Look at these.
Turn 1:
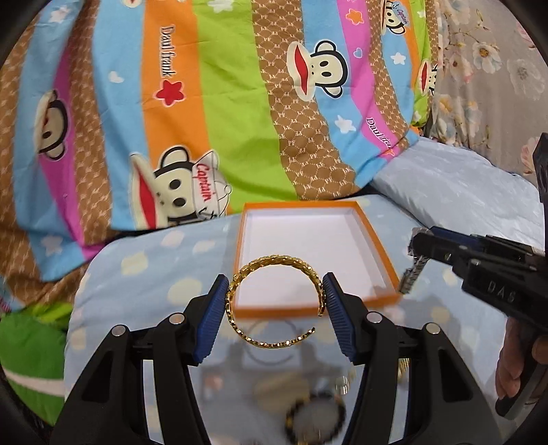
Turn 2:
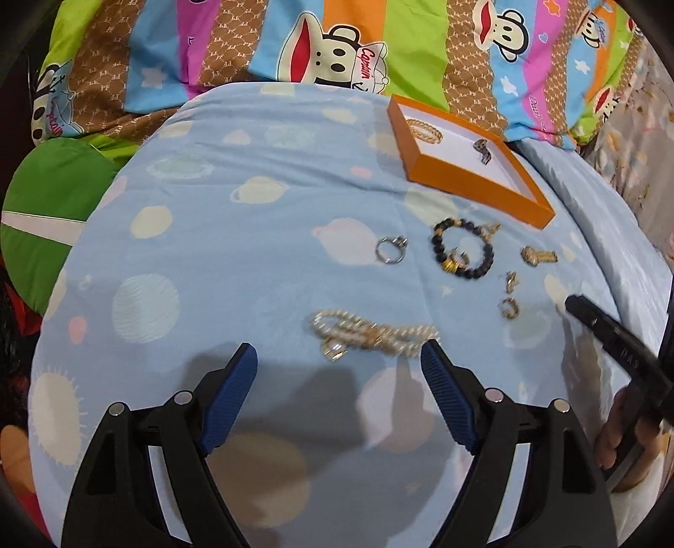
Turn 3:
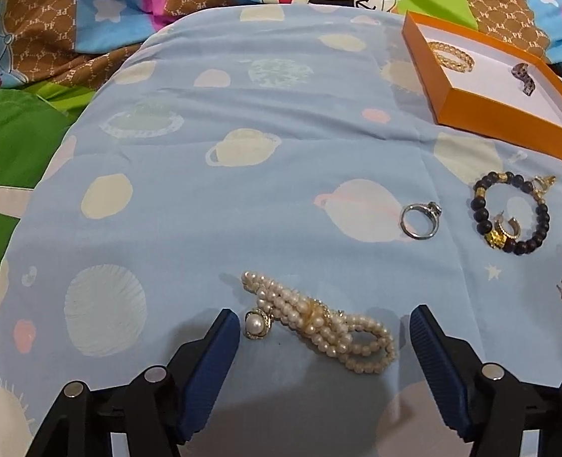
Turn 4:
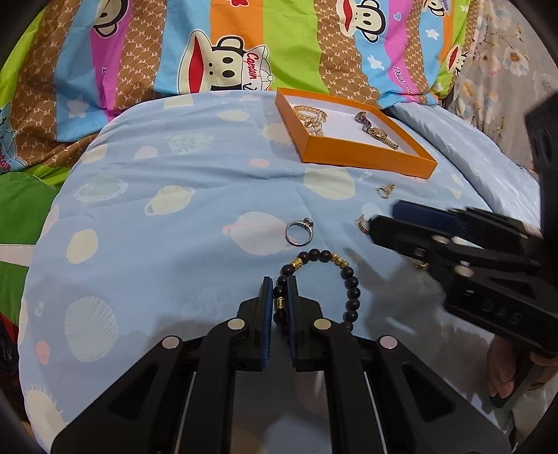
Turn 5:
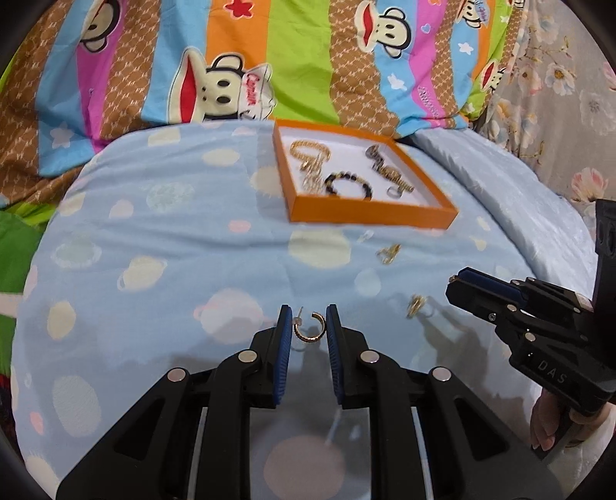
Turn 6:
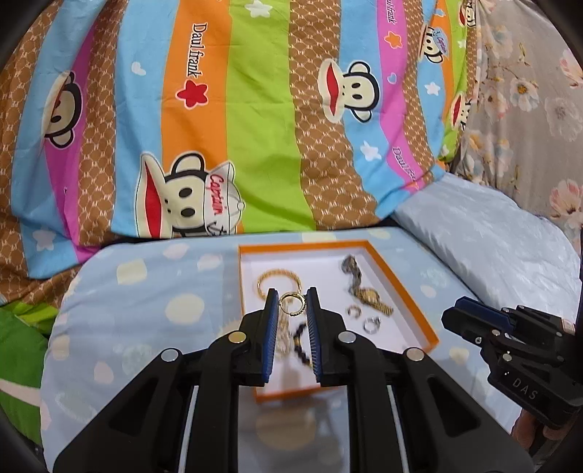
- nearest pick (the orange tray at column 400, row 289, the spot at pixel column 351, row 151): The orange tray at column 400, row 289
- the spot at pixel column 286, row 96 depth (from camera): 43.1 cm
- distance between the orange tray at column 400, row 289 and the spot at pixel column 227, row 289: 23.1 cm
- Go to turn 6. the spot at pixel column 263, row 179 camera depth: 42.9 cm
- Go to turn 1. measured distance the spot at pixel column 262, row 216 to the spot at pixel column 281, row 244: 7.7 cm
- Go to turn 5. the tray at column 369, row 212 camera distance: 22.0 cm
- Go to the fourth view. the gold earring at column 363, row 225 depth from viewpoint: 17.5 cm
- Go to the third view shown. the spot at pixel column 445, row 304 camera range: 12.6 cm
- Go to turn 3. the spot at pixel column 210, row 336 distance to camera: 9.5 cm
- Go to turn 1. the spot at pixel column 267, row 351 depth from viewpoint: 19.7 cm
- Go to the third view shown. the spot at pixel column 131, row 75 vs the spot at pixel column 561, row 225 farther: The spot at pixel column 131, row 75
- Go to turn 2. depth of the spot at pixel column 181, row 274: 13.9 cm
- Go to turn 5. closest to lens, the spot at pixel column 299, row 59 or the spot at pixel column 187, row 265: The spot at pixel column 187, row 265
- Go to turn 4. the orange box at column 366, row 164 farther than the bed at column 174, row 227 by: 8.2 cm
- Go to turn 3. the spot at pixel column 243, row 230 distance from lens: 15.0 cm
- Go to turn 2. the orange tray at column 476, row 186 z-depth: 22.3 cm
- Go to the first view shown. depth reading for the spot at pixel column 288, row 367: 18.1 cm
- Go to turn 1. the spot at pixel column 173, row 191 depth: 36.9 cm
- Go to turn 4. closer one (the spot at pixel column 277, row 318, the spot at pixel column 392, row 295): The spot at pixel column 277, row 318
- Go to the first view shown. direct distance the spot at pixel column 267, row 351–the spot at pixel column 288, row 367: 3.0 cm
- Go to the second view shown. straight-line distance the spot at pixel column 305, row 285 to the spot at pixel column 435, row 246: 10.5 cm
